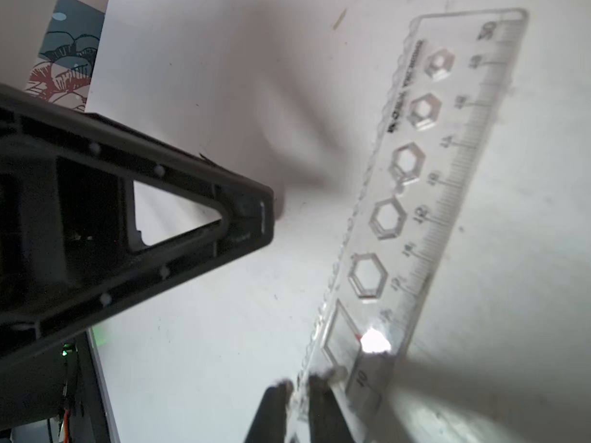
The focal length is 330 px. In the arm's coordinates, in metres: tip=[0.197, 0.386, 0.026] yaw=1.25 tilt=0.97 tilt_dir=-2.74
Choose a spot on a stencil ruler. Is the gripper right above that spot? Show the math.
Stencil ruler: pixel (421, 170)
Going straight down, the gripper lands at: (328, 390)
Offset right in the image: about 0.037 m
Offset up in the image: about 0.061 m
Image right, in the arm's axes = (cos(yaw), sin(yaw)) = (cos(1.25), sin(1.25)) = (0.315, 0.949)
Image up, in the arm's axes = (-sin(yaw), cos(yaw)) = (-0.949, 0.315)
Move = offset right * image right + offset up * image up = 0.037 * (0.315, 0.949) + 0.061 * (-0.949, 0.315) = (-0.046, 0.054) m
Goal = tip + move = (0.197, 0.386) + (-0.046, 0.054) = (0.151, 0.440) m
Distance to move = sqrt((-0.046)^2 + 0.054^2) = 0.071 m
Lined up (within 0.02 m)? 0.071 >= 0.02, so no
